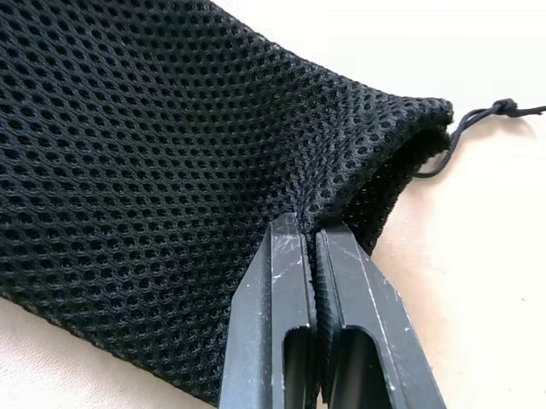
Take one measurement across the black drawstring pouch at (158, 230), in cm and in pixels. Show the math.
Real size ≈ 10.4 cm
Opposite edges: (108, 350), (245, 26)
Size in pixels = sqrt((245 - 108)^2 + (350 - 26)^2) = 352 px
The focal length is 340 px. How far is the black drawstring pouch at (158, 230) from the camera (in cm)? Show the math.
Distance from the camera = focal length * real size / size in pixels = 340 * 10.4 / 352 = 10.0 cm
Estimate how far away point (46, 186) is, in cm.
8.6
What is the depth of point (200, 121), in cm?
10.9
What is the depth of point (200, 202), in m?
0.10
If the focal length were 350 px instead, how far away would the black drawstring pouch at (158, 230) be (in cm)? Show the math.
Distance from the camera = focal length * real size / size in pixels = 350 * 10.4 / 352 = 10.3 cm
